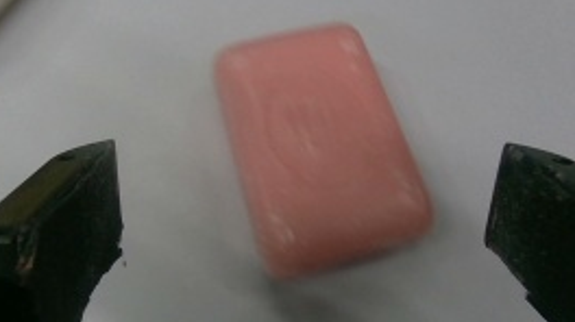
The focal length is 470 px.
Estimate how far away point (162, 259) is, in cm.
16.0
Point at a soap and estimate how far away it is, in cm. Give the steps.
Pixel: (319, 144)
Endpoints: (238, 168), (400, 124)
Span in the image = √((400 - 238)² + (168 - 124)²) = 168 px
Physical span ≈ 5.2 cm
Depth = focal length × physical span / span in the image = 470 × 5.2 / 168 = 14.5 cm
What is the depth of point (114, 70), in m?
0.189
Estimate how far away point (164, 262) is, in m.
0.159
